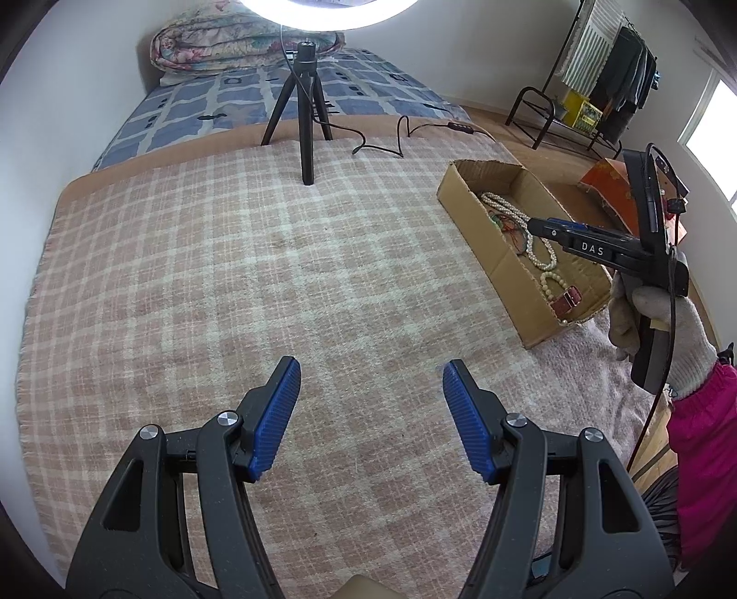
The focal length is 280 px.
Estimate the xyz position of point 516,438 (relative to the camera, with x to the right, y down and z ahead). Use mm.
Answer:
(43, 43, 67)

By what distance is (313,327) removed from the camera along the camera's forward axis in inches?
10.09

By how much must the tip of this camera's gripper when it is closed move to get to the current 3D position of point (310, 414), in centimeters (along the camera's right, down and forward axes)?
(-4.8, 6.7, 8.4)

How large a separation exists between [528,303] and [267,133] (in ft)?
1.474

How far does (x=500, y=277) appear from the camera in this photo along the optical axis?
0.304 m

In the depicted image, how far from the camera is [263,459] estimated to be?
6.9 centimetres

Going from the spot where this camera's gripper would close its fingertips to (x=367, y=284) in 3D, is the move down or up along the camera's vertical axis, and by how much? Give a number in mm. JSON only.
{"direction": "up", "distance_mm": 40}

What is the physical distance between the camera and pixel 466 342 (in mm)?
276

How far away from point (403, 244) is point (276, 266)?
0.148 m

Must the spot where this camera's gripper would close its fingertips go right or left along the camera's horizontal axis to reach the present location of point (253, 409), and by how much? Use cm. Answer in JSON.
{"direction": "left", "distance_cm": 3.8}

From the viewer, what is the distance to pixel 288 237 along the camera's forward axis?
30.8cm

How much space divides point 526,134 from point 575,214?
78.7 cm

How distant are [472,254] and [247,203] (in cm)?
29.4

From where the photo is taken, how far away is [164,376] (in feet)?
0.656

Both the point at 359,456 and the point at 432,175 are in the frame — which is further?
the point at 432,175

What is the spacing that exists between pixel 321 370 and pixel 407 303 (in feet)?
0.363

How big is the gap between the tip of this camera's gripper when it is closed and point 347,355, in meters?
0.121

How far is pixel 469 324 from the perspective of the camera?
0.286m

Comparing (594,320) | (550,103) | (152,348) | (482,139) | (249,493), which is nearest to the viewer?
(249,493)

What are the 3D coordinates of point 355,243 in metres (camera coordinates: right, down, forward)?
(-0.016, -0.053, 0.320)

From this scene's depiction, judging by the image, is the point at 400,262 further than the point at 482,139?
No

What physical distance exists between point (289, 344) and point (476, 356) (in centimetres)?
18.3

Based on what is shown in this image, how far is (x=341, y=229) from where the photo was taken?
32.7cm

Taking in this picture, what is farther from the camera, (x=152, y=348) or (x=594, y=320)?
(x=594, y=320)

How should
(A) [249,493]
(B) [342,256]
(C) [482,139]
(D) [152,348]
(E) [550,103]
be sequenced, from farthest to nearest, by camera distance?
1. (E) [550,103]
2. (C) [482,139]
3. (B) [342,256]
4. (D) [152,348]
5. (A) [249,493]

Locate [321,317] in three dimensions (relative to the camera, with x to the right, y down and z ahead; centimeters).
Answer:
(-4.5, 2.5, 26.3)

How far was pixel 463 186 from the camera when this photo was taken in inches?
12.60
